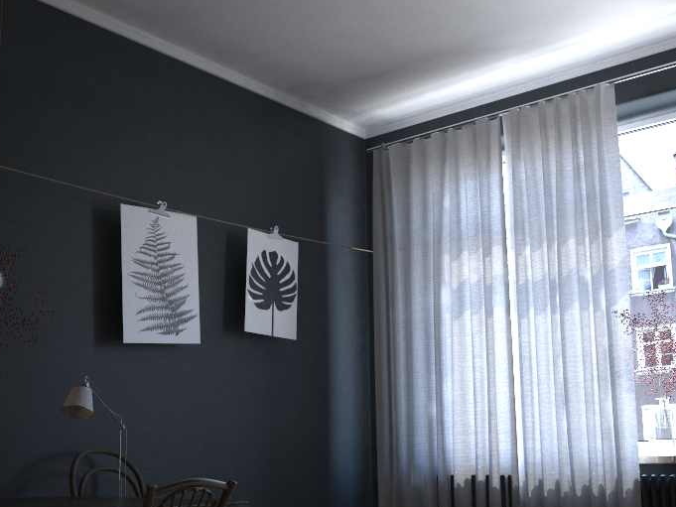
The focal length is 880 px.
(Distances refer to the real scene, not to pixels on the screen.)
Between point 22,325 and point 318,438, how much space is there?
6.47 feet

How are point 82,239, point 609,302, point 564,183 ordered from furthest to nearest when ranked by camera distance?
1. point 564,183
2. point 609,302
3. point 82,239

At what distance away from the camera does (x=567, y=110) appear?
480 centimetres

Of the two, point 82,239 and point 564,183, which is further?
point 564,183

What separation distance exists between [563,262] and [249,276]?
5.48 ft

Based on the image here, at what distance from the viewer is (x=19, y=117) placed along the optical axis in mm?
3972

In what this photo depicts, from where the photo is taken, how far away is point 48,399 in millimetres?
3842

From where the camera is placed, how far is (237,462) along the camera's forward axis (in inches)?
182

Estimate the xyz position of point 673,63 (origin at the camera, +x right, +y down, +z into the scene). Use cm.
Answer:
(168, -95, 444)

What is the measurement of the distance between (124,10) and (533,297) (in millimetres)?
2526

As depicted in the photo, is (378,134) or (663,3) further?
(378,134)

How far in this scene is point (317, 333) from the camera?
527 cm

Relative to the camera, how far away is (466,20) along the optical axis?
4.46m

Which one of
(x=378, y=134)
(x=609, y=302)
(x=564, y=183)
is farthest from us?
(x=378, y=134)

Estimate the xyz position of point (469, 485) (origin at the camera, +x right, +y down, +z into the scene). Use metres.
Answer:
(0.73, 1.30, 4.82)

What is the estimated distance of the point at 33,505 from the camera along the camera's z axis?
9.65 feet

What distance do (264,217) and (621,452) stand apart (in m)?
2.32

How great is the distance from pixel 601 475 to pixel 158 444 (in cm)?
220

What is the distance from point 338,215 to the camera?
18.4 ft

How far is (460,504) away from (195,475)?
148cm

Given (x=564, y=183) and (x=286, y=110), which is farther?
(x=286, y=110)

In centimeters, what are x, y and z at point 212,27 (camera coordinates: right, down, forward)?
(-62, -113, 452)

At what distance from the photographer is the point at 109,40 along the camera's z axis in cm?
443
